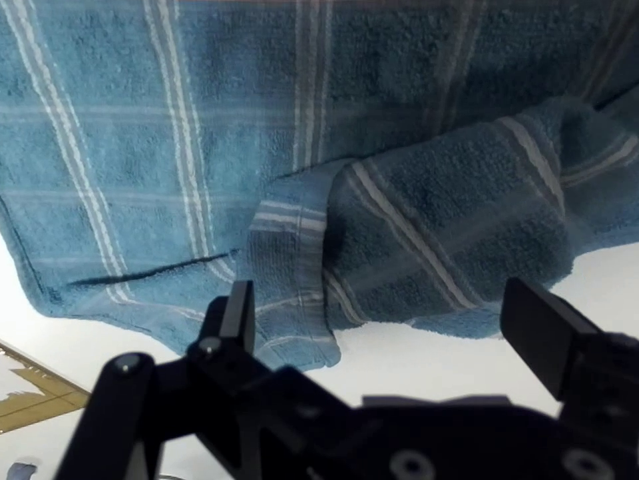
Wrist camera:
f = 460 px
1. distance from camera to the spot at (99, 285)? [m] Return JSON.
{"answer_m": 0.264}
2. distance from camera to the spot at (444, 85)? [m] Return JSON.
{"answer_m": 0.194}
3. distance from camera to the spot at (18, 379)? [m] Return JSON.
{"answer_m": 0.370}
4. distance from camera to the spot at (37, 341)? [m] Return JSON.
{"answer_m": 0.335}
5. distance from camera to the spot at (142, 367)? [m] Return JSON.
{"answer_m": 0.104}
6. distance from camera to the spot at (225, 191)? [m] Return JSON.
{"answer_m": 0.230}
